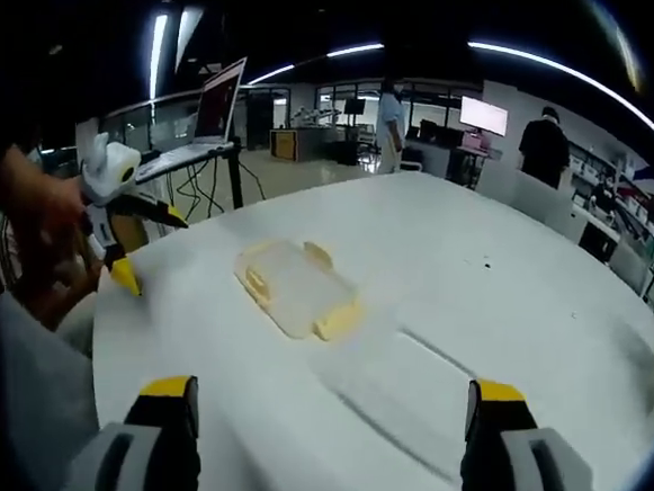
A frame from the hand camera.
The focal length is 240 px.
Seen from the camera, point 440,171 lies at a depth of 3.77 m.
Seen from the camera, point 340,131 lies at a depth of 4.90 m.
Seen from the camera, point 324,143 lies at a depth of 4.85 m.
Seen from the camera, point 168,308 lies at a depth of 0.26 m.
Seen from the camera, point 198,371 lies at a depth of 0.19 m.
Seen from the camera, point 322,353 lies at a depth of 0.22 m.
